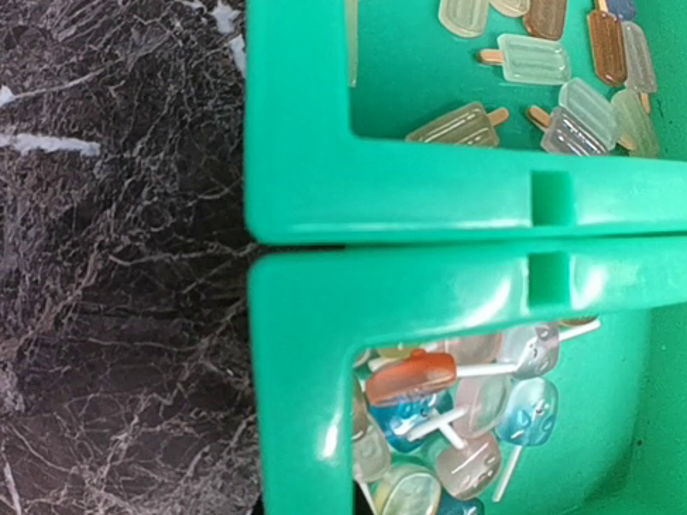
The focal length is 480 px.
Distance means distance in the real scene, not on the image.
**Question:** Report the point-to-point distance between the spot at (107, 175) and the spot at (683, 110). No need to be exact.
**Answer:** 0.20 m

**Question:** How much distance separates the camera from the spot at (683, 110)? No need to be exact.
**Answer:** 0.14 m

**Question:** What's the depth to the spot at (178, 105)? No need to be exact.
**Answer:** 0.14 m

**Question:** Is the gap between the camera and the spot at (485, 404) smaller than 0.06 m? Return a boolean.
**Answer:** false

**Question:** Depth reading at the spot at (160, 264)? No need to be exact.
**Answer:** 0.14 m

**Question:** So how far away from us is the spot at (220, 110) in this picture? No need to be exact.
**Answer:** 0.14 m

**Question:** Looking at this photo, what's the depth of the spot at (107, 175)? No need to be exact.
**Answer:** 0.14 m

**Question:** Guess how far the spot at (628, 99) is from the lens. No need to be exact.
**Answer:** 0.15 m

